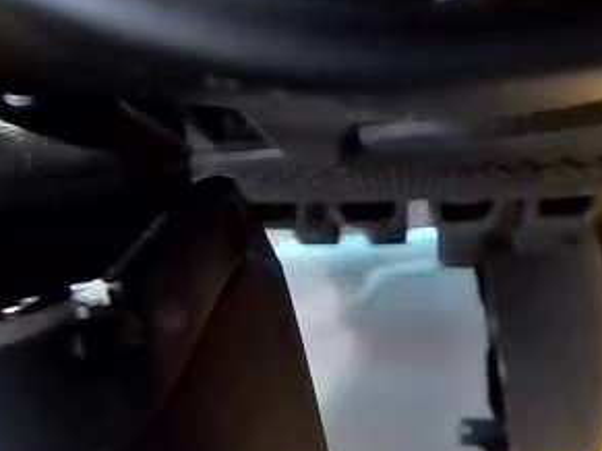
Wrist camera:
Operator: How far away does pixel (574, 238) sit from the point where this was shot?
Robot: 12.5cm.
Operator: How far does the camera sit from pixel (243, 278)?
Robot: 7.5cm.
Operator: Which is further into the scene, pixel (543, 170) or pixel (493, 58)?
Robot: Pixel (543, 170).
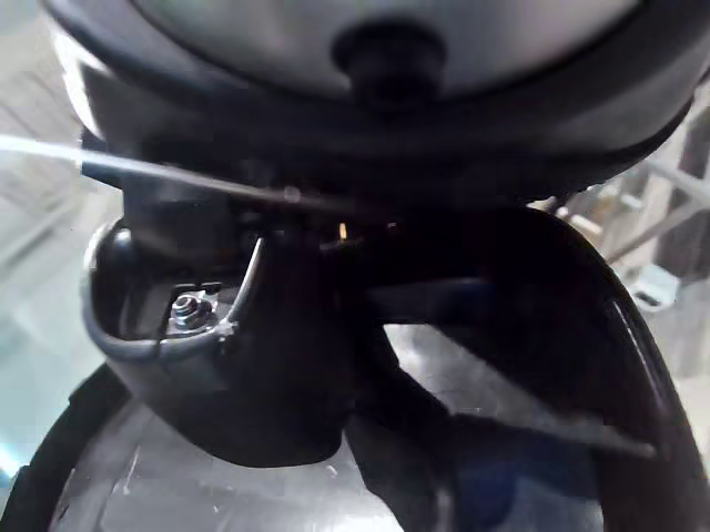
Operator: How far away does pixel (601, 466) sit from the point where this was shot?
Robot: 6.0cm.
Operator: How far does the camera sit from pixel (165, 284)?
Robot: 6.2cm.
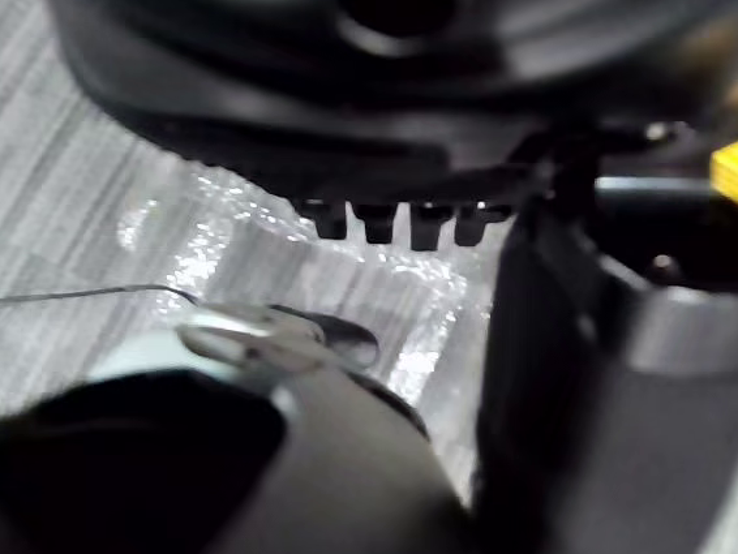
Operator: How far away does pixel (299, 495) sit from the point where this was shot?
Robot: 8.7cm.
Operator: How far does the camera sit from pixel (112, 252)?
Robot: 62.4cm.
